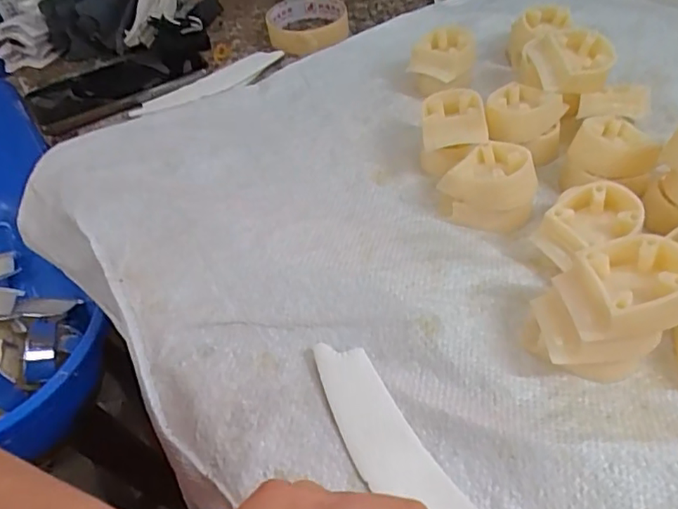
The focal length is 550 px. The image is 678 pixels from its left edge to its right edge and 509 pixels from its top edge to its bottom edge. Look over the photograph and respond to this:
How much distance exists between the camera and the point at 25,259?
0.737 m

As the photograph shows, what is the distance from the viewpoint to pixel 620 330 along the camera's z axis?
0.262m

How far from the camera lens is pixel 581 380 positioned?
0.295 meters

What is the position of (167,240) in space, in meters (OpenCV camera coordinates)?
(-0.117, -0.010, 0.387)

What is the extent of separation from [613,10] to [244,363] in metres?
0.539

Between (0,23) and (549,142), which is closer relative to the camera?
(549,142)

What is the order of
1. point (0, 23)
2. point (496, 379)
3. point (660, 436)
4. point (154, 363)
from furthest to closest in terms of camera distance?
point (0, 23)
point (154, 363)
point (496, 379)
point (660, 436)

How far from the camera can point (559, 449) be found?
26.6cm

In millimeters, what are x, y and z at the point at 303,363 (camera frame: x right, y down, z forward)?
(-20, 63, 323)

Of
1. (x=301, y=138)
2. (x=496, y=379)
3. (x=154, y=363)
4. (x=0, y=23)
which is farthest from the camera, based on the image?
(x=0, y=23)

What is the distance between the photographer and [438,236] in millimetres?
375

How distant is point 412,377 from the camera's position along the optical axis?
0.310 m

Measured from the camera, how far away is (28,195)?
1.495 feet

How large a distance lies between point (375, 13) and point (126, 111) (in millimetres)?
299

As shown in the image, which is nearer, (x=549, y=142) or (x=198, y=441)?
(x=198, y=441)

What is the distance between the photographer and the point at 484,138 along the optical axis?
15.18 inches

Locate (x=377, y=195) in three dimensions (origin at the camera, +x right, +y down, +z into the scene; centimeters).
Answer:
(2.9, -4.3, 40.8)

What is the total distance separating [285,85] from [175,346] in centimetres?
28.9

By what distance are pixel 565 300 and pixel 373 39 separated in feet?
1.244

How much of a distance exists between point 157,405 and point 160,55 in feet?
1.284

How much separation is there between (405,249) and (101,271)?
209 millimetres

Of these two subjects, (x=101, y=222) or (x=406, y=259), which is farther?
(x=101, y=222)

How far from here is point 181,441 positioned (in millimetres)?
310
